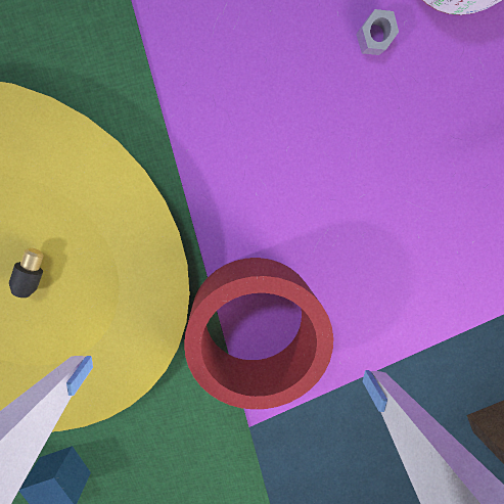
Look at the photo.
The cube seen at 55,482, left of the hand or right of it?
left
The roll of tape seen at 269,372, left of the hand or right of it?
right
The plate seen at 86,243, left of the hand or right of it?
left
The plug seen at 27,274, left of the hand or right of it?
left
